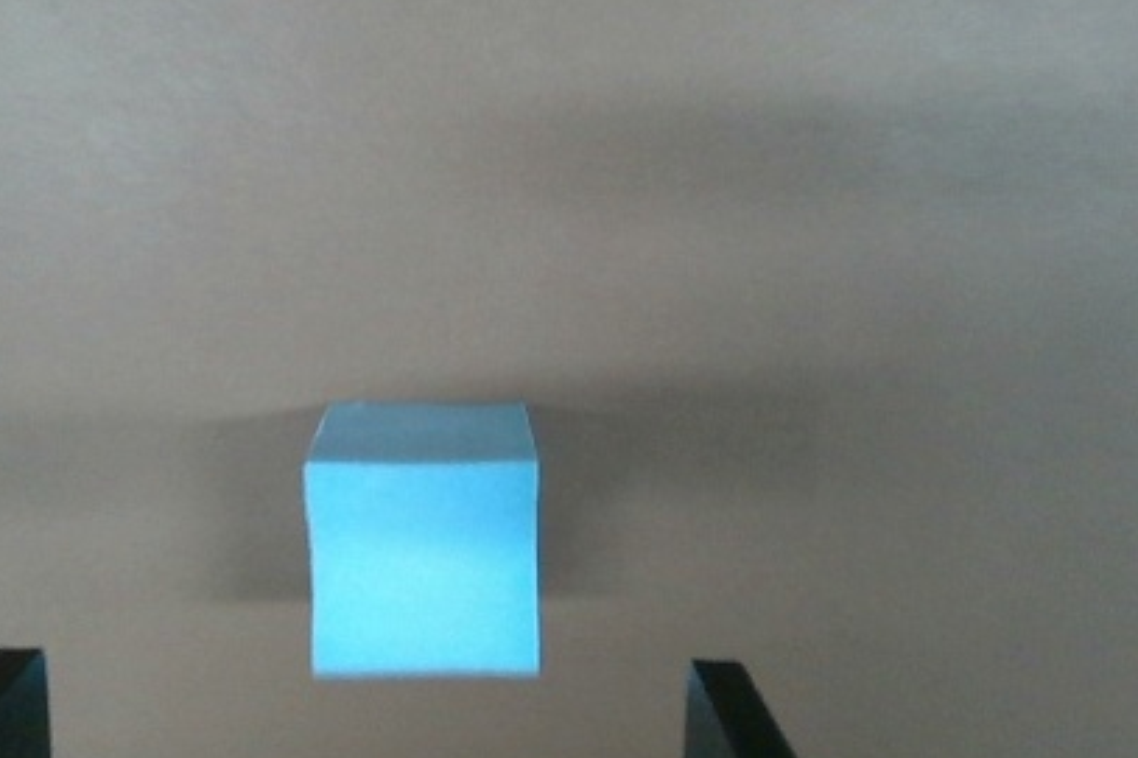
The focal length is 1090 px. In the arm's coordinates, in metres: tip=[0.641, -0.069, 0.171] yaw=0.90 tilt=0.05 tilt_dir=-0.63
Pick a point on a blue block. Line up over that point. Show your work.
Blue block: at (420, 544)
Where the gripper would land: (395, 491)
Gap right in the picture ≈ 0.006 m
Gap up in the picture ≈ -0.014 m
Picture right, in the arm's axes = (cos(yaw), sin(yaw)) = (cos(0.90), sin(0.90)) = (0.622, 0.783)
Picture up, in the arm's axes = (-sin(yaw), cos(yaw)) = (-0.783, 0.622)
Move = gap right × picture right + gap up × picture up = 0.006 × (0.622, 0.783) + (-0.014) × (-0.783, 0.622) = (0.015, -0.004) m
New position = tip + move = (0.641, -0.069) + (0.015, -0.004) = (0.656, -0.073) m
Distance to move = √(0.015² + (-0.004)²) = 0.016 m
Lined up already (within 0.02 m)? 0.016 < 0.02, so yes
